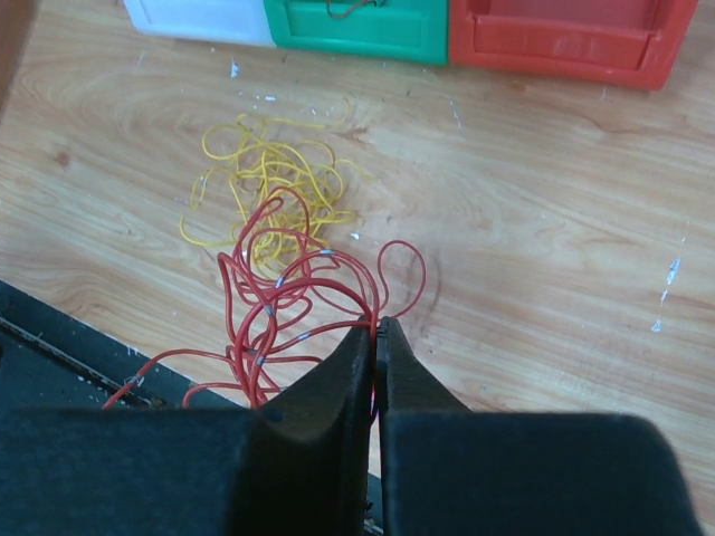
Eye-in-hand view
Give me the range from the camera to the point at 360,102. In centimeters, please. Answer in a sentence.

Along the camera's viewing axis, the point at 360,102 is 33 cm out.

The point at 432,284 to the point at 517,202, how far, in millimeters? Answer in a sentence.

The point at 517,202 lies at a distance from the point at 432,284 of about 72 mm.

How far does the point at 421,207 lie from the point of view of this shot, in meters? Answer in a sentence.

Along the camera's viewing axis, the point at 421,207 is 0.31 m out.

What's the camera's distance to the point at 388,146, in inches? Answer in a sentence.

Seen from the camera, the point at 388,146 lies at a depth of 13 in.

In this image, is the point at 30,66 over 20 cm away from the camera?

yep

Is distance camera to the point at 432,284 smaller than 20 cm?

nope

